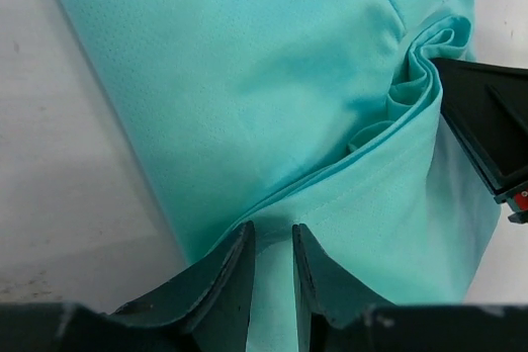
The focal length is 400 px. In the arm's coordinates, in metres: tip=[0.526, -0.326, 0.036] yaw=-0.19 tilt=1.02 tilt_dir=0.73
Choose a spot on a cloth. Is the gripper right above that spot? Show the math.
Cloth: pixel (270, 69)
Going straight down, the gripper lands at: (271, 229)
Gap right in the picture ≈ 0.004 m
Gap up in the picture ≈ 0.060 m
Picture right, in the arm's axes = (cos(yaw), sin(yaw)) = (cos(-0.19), sin(-0.19)) = (0.982, -0.189)
Picture up, in the arm's axes = (-sin(yaw), cos(yaw)) = (0.189, 0.982)
Move = gap right × picture right + gap up × picture up = 0.004 × (0.982, -0.189) + 0.060 × (0.189, 0.982) = (0.015, 0.058) m
Target = tip + move = (0.526, -0.326) + (0.015, 0.058) = (0.541, -0.268) m
Length of the move = √(0.015² + 0.058²) = 0.060 m
Lined up (within 0.02 m)? 0.060 ≥ 0.02, so no
